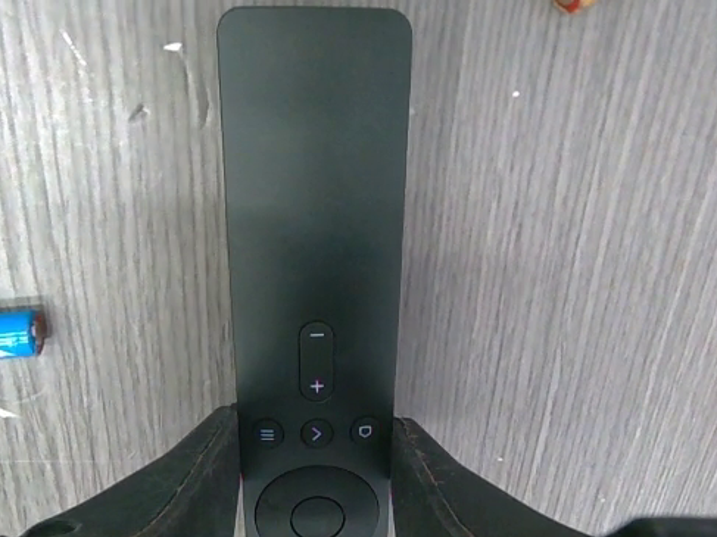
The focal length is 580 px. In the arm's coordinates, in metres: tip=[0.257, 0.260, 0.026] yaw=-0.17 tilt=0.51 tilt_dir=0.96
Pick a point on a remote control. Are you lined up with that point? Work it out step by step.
Remote control: pixel (312, 77)
Where the gripper would land: (315, 422)
Error right in the image ≈ -0.002 m
Error up in the image ≈ 0.081 m
Image right, in the arm's axes = (cos(yaw), sin(yaw)) = (cos(-0.17), sin(-0.17)) = (0.986, -0.169)
Image up, in the arm's axes = (-sin(yaw), cos(yaw)) = (0.169, 0.986)
Move = error right × image right + error up × image up = -0.002 × (0.986, -0.169) + 0.081 × (0.169, 0.986) = (0.012, 0.080) m
Target = tip + move = (0.257, 0.260) + (0.012, 0.080) = (0.269, 0.340) m
Distance to move = √(0.012² + 0.080²) = 0.081 m
Lined up (within 0.02 m)? 0.081 ≥ 0.02, so no
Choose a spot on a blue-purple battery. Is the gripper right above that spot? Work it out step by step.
Blue-purple battery: pixel (11, 334)
Where the gripper would land: (315, 422)
Error right in the image ≈ -0.068 m
Error up in the image ≈ 0.029 m
Image right, in the arm's axes = (cos(yaw), sin(yaw)) = (cos(-0.17), sin(-0.17)) = (0.986, -0.169)
Image up, in the arm's axes = (-sin(yaw), cos(yaw)) = (0.169, 0.986)
Move = error right × image right + error up × image up = -0.068 × (0.986, -0.169) + 0.029 × (0.169, 0.986) = (-0.062, 0.040) m
Target = tip + move = (0.257, 0.260) + (-0.062, 0.040) = (0.195, 0.300) m
Distance to move = √((-0.062)² + 0.040²) = 0.074 m
Lined up (within 0.02 m)? 0.074 ≥ 0.02, so no
